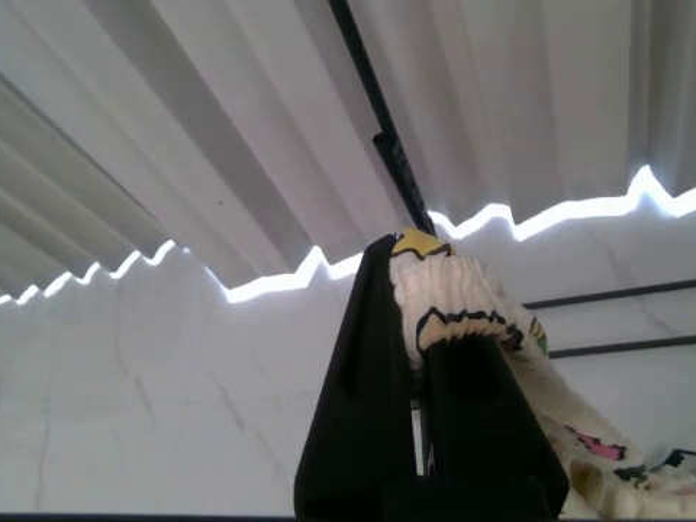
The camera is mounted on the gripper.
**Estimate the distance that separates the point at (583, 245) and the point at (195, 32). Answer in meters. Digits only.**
1.10

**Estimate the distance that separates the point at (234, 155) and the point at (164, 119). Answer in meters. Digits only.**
0.19

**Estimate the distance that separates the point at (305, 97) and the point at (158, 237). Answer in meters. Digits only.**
1.03

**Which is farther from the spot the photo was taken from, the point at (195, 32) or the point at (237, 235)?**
point at (237, 235)

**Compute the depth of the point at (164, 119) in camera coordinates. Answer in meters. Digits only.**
1.13

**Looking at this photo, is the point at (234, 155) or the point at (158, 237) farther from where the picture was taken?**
point at (158, 237)

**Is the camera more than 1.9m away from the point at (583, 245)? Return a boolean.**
False

